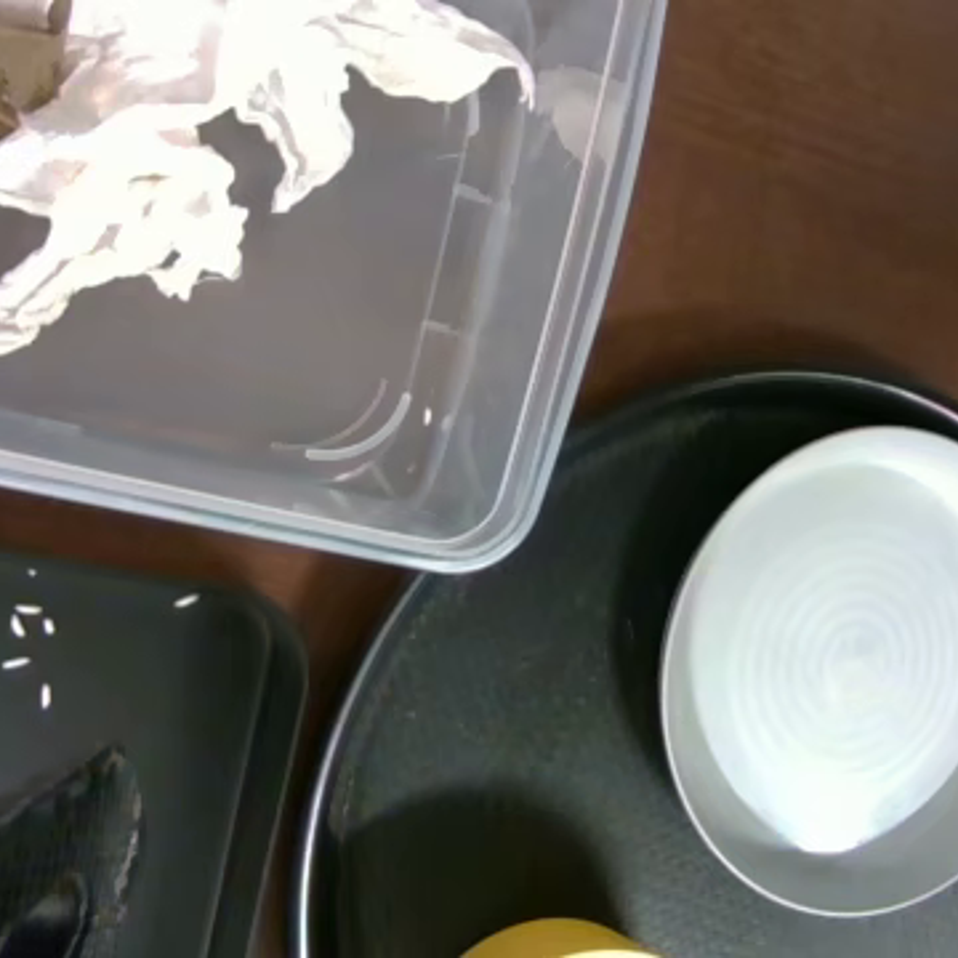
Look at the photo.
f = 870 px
How big is the sideways gap from the hand to the paper @ (105, 168), and which way? Measure in m.
Answer:
Looks like 0.122 m left.
Forward gap along the gripper's pointing direction between gripper tips and the paper @ (105, 168)? Measure in m.
Answer:
About 0.170 m, forward only.
If I want the jaws centered on the paper @ (105, 168) vertically in the wrist view, how far up or down do I go? Measure in m.
Answer:
Go 0.046 m up.
